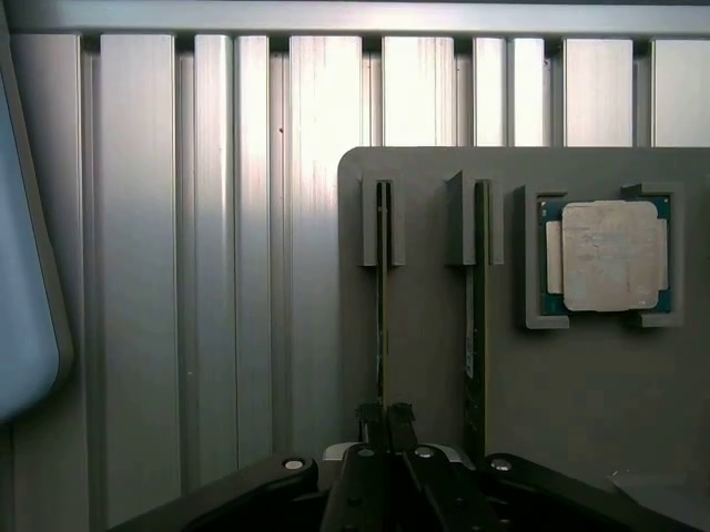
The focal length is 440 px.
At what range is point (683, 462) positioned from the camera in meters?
0.187

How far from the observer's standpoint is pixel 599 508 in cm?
8.1

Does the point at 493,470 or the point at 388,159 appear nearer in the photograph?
the point at 493,470

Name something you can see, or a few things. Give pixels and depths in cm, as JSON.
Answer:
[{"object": "ram", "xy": [384, 311], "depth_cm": 16.8}]

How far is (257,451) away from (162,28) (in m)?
0.186

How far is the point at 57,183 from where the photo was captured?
183mm

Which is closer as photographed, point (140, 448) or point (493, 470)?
point (493, 470)

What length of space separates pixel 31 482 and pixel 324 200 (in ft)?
0.570

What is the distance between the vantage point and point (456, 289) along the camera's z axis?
18.2 centimetres

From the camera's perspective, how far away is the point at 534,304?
17.3 cm

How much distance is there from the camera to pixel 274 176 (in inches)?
7.39

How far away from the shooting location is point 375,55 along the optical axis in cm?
19.3

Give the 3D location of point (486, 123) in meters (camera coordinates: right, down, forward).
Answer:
(0.058, -0.064, 0.189)

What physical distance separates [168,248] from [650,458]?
226 mm

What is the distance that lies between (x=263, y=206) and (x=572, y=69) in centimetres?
14.8

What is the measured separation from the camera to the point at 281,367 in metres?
0.187

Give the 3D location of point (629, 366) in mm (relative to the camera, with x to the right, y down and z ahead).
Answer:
(118, 41, 185)
